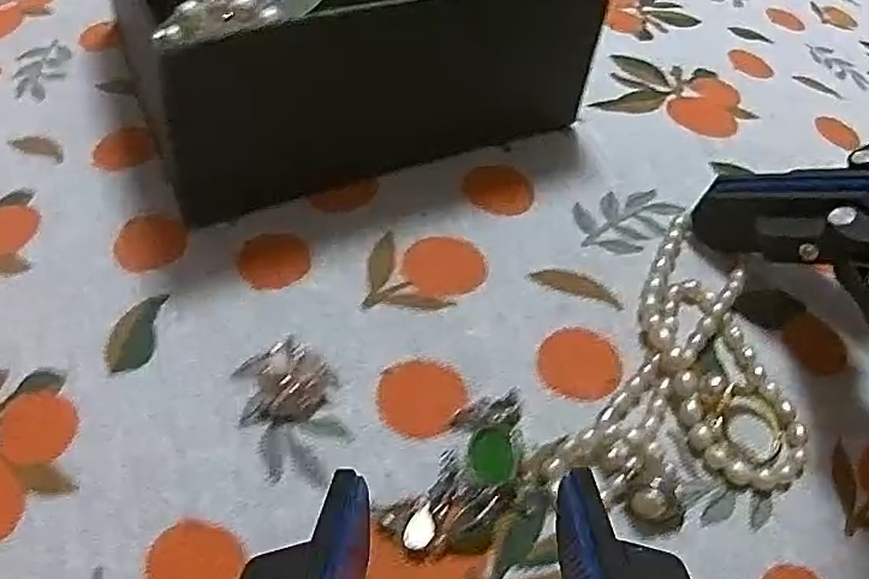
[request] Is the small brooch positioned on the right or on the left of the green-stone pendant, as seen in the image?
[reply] Left.
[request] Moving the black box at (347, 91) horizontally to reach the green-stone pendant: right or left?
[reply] Right.
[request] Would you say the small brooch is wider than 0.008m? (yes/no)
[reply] Yes.
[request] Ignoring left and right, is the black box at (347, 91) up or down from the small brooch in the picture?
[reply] Up.
